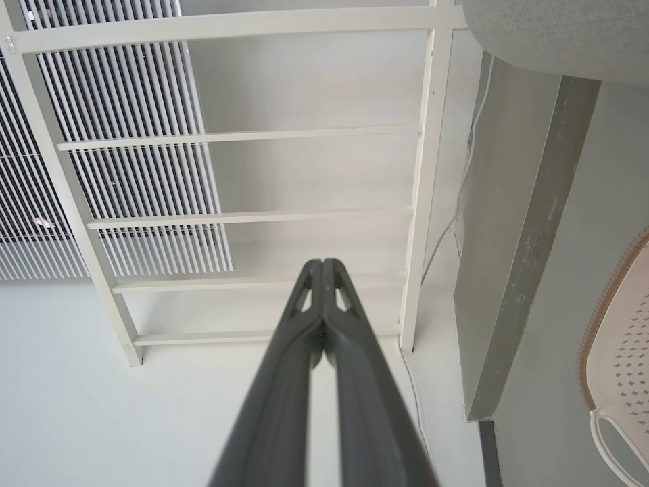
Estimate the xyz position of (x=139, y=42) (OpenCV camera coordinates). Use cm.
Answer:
(-36.9, -40.1, 63.7)

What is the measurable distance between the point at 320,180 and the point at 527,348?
2.312ft

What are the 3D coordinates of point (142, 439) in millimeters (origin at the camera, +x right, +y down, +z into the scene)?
(-542, 587, 955)

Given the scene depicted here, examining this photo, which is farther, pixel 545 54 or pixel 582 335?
pixel 582 335

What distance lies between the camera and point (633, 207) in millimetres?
508

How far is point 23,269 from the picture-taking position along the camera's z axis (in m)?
1.090

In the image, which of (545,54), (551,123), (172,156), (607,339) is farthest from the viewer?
(172,156)

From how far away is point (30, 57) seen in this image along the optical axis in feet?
2.124

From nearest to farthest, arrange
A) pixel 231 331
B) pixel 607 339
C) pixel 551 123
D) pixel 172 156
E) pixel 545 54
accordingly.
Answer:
pixel 545 54, pixel 607 339, pixel 551 123, pixel 172 156, pixel 231 331

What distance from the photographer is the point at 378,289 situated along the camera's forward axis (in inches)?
41.70

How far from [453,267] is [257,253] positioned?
0.643m

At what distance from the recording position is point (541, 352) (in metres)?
0.753

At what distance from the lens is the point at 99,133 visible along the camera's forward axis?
754mm

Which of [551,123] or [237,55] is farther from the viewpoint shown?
[237,55]

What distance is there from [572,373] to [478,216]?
40.1 cm

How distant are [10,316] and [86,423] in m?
0.479

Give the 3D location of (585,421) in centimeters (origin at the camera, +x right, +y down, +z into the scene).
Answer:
(49.3, 33.5, 62.4)

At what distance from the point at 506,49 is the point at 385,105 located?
660 millimetres

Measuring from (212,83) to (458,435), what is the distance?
120.7 centimetres

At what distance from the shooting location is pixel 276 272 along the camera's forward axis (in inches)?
42.49

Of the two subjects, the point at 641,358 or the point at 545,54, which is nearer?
the point at 545,54

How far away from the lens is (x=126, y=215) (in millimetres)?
854

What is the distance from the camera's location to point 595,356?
438 mm
